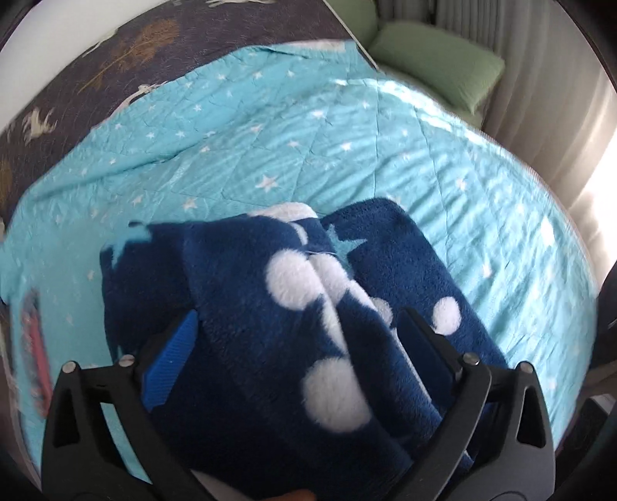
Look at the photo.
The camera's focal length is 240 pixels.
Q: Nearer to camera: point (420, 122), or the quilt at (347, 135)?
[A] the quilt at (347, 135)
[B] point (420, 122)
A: A
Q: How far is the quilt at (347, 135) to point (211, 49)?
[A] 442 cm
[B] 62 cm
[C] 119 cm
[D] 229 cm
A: B
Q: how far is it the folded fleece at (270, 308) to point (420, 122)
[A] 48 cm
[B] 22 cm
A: A
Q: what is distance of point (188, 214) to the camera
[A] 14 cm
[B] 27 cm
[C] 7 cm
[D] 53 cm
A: B
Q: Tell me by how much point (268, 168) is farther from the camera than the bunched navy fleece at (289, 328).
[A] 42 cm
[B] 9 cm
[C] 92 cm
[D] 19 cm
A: D
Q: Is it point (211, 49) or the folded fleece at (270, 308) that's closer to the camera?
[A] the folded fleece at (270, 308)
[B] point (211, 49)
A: A
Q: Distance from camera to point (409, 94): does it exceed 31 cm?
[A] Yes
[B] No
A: A
